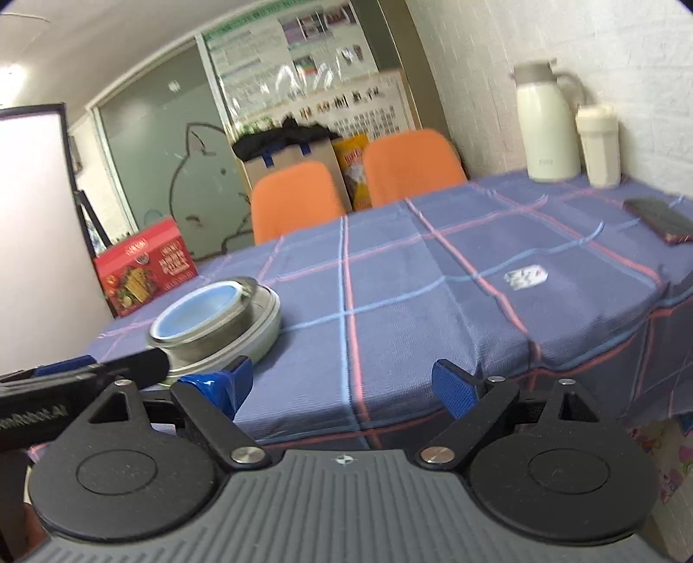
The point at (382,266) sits 437 millimetres from the camera.
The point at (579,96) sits 473 millimetres from the camera.
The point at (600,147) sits 407 millimetres from the camera.
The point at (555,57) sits 483 millimetres from the camera.
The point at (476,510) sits 40 millimetres from the camera.
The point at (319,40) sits 1294 millimetres from the camera.
